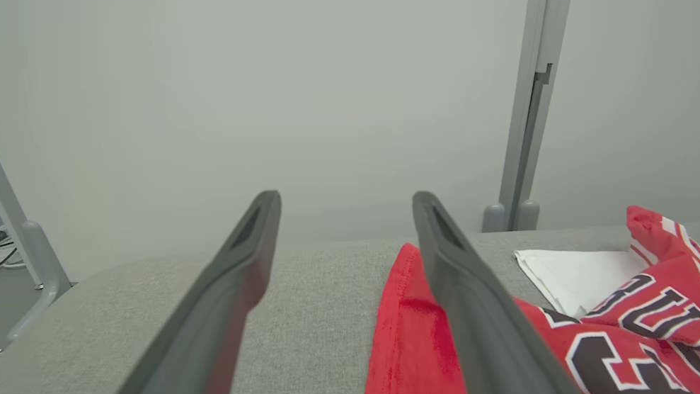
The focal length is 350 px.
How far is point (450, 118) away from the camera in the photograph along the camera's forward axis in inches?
23.65

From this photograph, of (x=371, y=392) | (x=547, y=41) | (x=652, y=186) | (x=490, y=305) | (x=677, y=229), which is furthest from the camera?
(x=652, y=186)

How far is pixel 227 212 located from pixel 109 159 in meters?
0.242

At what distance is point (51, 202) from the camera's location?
0.725 m

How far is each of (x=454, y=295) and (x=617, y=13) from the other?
670mm

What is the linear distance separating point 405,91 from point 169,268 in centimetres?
43.3

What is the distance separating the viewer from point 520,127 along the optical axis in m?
0.611

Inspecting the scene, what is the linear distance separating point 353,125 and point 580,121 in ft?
1.333

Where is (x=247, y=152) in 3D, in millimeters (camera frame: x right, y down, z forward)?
(-189, -83, 646)

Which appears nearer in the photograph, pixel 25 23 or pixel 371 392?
pixel 371 392

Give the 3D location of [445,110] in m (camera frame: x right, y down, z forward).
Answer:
(0.166, -0.151, 0.594)

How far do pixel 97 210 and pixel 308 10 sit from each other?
597mm

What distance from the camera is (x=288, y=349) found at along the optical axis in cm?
27.1

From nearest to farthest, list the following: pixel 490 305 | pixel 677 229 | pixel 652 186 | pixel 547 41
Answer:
pixel 490 305, pixel 677 229, pixel 547 41, pixel 652 186

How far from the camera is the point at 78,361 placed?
0.916 feet

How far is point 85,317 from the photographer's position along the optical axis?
327 millimetres

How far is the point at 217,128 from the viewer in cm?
62.5

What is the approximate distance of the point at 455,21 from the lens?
0.523 metres

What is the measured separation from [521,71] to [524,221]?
12.06 inches

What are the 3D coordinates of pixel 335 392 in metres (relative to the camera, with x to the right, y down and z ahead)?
(-0.010, 0.129, 0.235)

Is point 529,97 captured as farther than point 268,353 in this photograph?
Yes

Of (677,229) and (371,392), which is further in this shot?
(677,229)

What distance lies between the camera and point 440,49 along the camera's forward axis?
0.544 m
